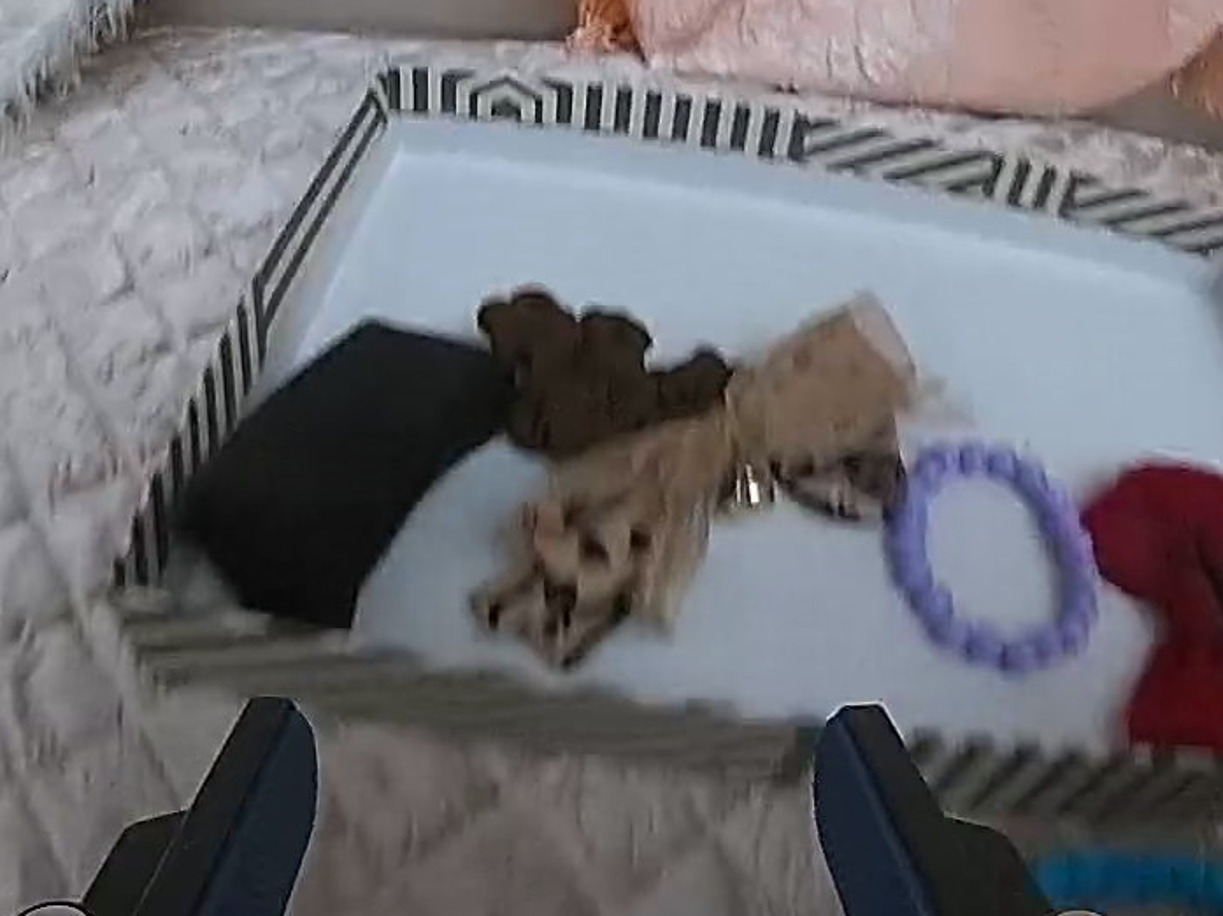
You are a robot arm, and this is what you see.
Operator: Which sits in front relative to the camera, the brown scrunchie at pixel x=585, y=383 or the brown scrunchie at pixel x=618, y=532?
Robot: The brown scrunchie at pixel x=618, y=532 is closer.
